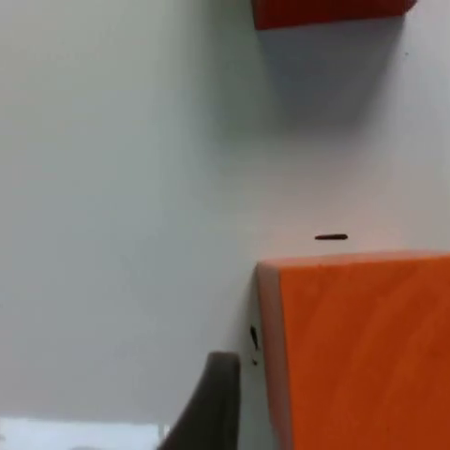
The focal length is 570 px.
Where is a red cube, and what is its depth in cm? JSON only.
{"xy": [285, 16], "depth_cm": 17.0}
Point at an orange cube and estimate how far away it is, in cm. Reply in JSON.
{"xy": [383, 358], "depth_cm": 12.2}
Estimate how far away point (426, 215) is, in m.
0.180
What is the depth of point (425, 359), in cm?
12.2
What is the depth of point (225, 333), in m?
0.176
